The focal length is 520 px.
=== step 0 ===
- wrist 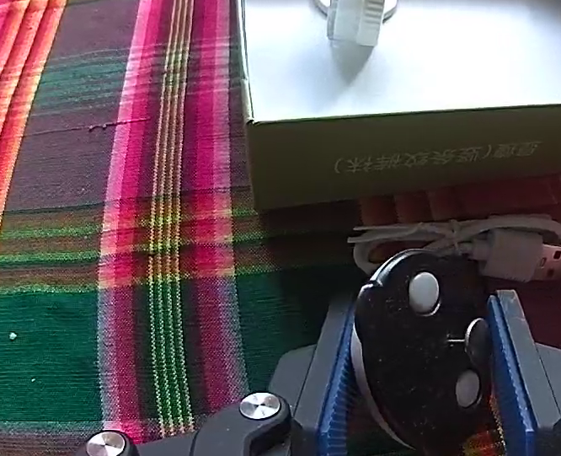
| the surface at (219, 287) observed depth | 0.136 meters |
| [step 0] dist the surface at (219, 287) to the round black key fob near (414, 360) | 0.057 meters |
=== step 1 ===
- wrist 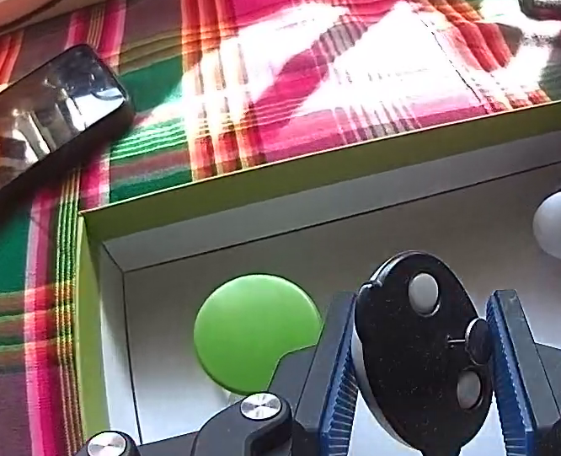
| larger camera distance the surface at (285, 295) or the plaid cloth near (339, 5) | the plaid cloth near (339, 5) |
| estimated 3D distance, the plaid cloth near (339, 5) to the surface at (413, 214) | 0.142 meters |
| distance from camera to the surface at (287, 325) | 0.130 meters |
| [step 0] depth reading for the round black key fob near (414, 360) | 0.099 meters |
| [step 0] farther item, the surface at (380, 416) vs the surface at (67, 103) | the surface at (67, 103) |
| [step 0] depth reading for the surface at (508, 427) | 0.082 meters |
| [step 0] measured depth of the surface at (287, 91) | 0.166 meters |
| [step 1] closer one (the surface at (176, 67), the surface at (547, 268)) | the surface at (547, 268) |
